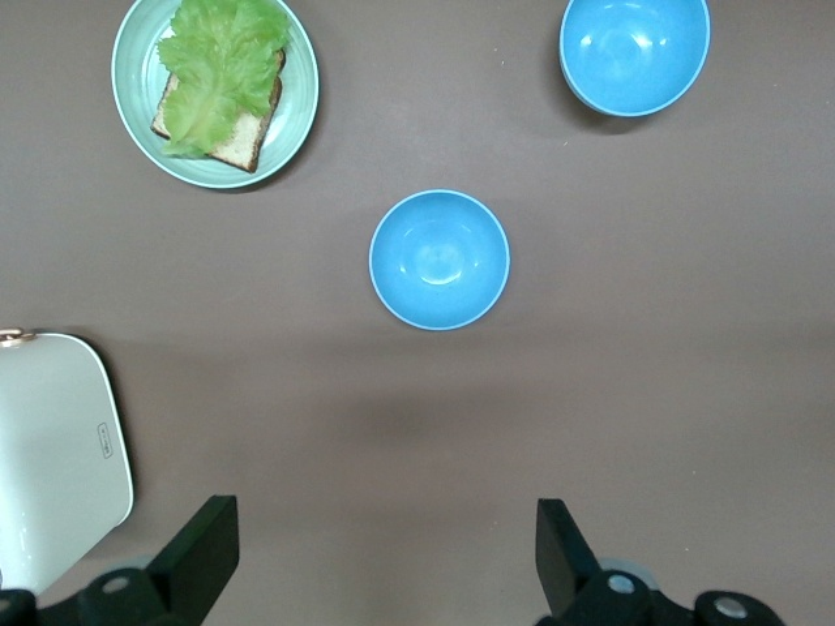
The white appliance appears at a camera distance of 19 in.
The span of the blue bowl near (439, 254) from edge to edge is 5 in.
